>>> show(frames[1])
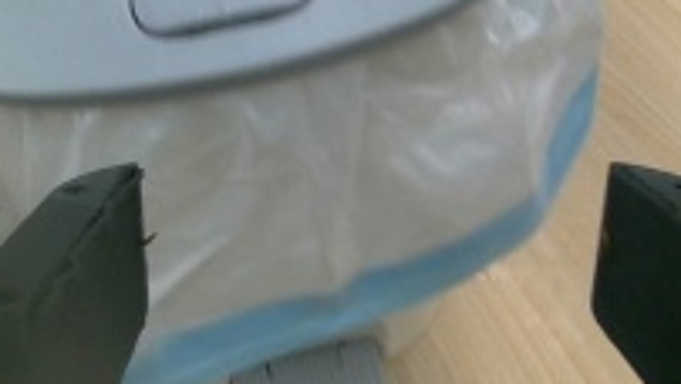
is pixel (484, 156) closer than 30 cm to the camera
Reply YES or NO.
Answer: YES.
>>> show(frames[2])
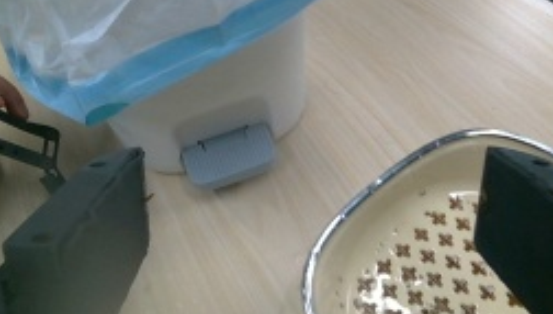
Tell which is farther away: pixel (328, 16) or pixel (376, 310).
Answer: Pixel (328, 16).
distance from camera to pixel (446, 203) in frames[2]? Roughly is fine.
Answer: 24 cm.
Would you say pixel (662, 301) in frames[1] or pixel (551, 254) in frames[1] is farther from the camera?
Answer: Pixel (551, 254) in frames[1].
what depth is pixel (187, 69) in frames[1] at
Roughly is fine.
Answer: 15 cm.
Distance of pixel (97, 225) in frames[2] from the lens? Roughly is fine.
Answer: 8 cm.
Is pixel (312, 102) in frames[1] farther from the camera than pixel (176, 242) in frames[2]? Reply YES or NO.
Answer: NO.
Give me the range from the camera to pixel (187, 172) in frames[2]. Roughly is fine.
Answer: 36 cm.
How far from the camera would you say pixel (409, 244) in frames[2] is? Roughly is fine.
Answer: 23 cm.
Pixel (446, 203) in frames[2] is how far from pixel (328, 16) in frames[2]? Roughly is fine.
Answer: 30 cm.
